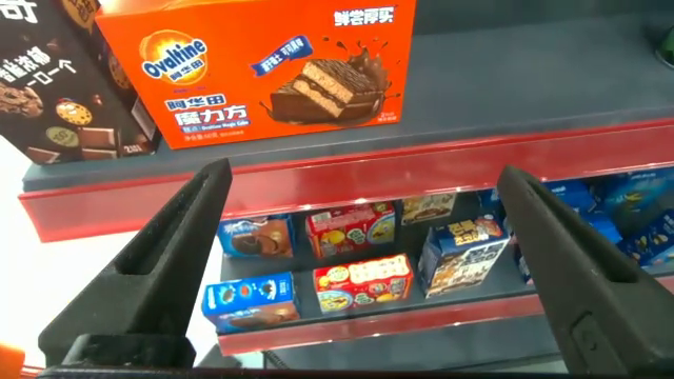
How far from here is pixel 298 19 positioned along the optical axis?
17.3 cm

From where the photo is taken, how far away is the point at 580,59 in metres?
0.27

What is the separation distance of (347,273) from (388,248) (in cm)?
12.6

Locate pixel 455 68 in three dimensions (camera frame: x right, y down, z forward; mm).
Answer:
(90, -96, 266)

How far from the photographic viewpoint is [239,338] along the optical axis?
51.3 centimetres

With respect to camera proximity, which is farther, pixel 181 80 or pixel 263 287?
pixel 263 287

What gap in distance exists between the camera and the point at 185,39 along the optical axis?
0.17 meters

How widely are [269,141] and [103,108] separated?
0.10 metres

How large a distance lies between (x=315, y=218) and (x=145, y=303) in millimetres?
451

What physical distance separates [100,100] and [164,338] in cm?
17.5

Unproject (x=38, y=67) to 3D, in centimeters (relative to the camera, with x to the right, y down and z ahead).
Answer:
(-15.1, -6.3, 17.2)

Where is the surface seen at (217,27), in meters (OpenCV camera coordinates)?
(-0.060, -0.082, 0.171)

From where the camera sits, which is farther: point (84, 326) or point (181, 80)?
point (181, 80)

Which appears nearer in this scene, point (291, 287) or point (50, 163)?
point (50, 163)

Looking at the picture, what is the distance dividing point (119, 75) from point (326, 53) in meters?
0.12

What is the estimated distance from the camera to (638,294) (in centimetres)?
7.4

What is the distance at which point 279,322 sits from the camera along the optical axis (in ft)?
1.68

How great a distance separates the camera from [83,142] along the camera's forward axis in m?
0.21

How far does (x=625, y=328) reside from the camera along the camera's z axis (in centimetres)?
6.9

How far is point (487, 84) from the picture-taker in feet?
0.83

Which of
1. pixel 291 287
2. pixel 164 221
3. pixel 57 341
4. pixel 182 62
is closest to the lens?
pixel 57 341

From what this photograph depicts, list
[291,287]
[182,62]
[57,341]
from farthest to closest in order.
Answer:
[291,287]
[182,62]
[57,341]
